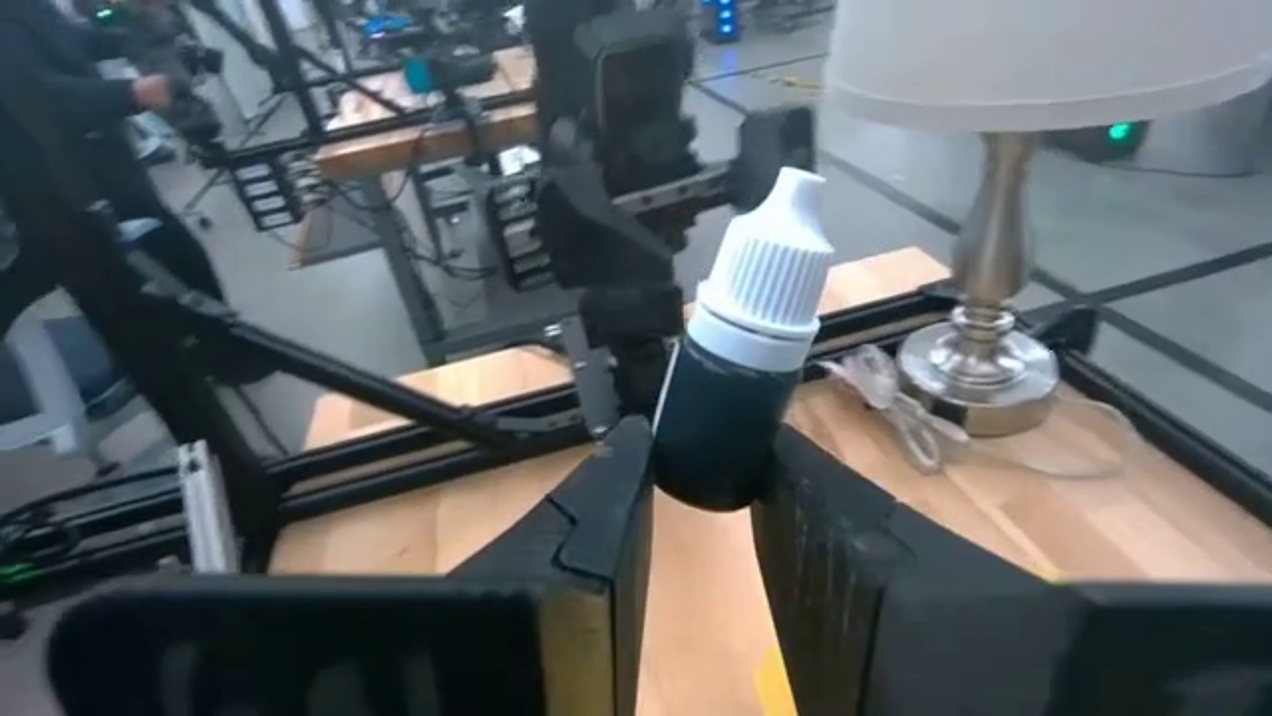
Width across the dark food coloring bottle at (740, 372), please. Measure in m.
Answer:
The dark food coloring bottle at (740, 372): about 0.017 metres.
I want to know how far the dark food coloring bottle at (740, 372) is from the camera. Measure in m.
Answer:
I'd say 0.088 metres.
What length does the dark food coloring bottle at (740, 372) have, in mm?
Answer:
It's 51 millimetres long.
